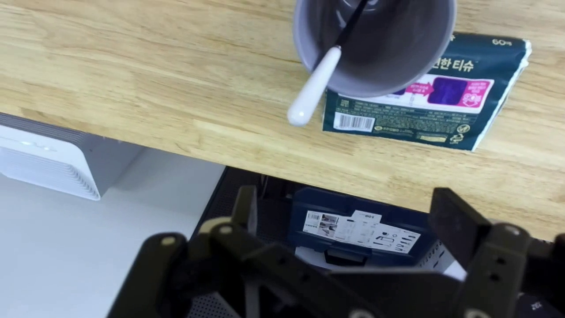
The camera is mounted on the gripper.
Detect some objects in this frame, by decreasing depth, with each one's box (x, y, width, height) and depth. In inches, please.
white air purifier: [0, 113, 143, 88], 34.7 in
dark blue tool case: [288, 187, 149, 79], 34.0 in
dark green tissue pack: [323, 33, 208, 118], 11.7 in
gray bowl: [293, 0, 163, 98], 9.1 in
white handled spoon: [287, 0, 81, 126], 7.0 in

